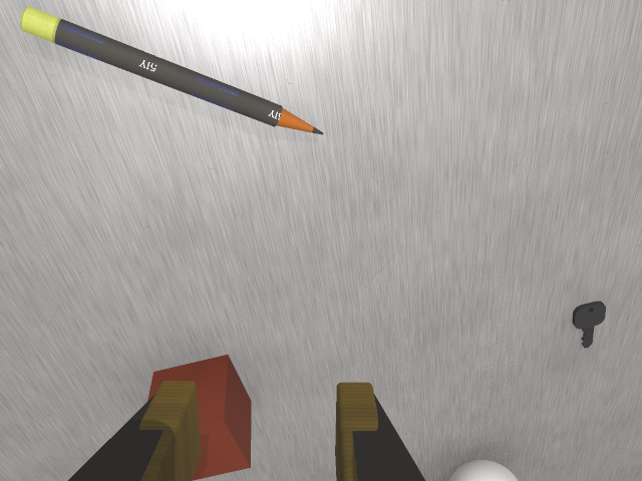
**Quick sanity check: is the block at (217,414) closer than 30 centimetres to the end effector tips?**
yes

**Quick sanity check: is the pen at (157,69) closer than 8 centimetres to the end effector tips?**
no

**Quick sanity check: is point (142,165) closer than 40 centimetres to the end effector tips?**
yes

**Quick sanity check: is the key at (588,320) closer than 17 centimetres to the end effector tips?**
no

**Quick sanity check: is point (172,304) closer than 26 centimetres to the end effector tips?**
yes

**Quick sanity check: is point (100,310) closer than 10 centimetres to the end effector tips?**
no

